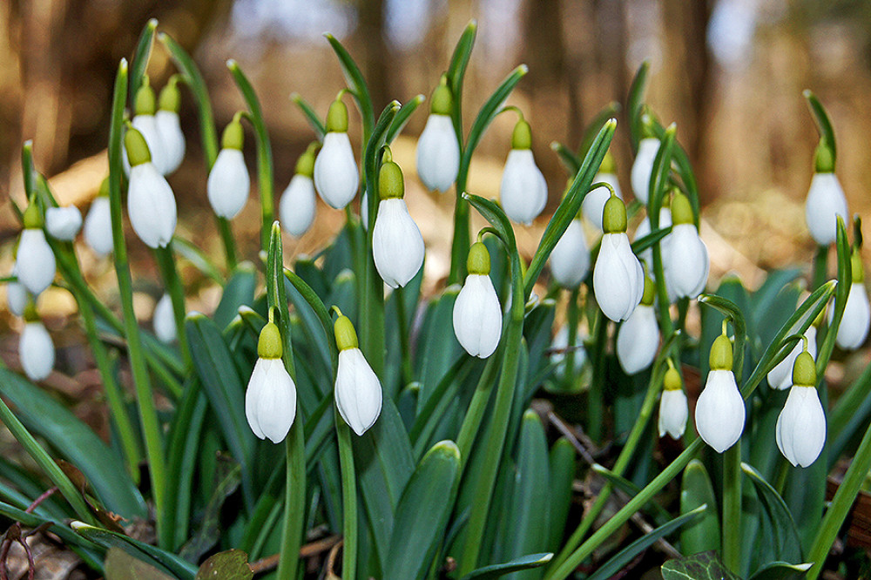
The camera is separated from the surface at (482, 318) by 19.8 cm.
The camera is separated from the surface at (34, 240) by 24.5 cm.
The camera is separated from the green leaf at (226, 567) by 21.7 cm.
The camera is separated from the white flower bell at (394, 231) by 20.0 cm.
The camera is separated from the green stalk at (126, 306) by 24.8 cm.
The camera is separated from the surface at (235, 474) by 25.0 cm.
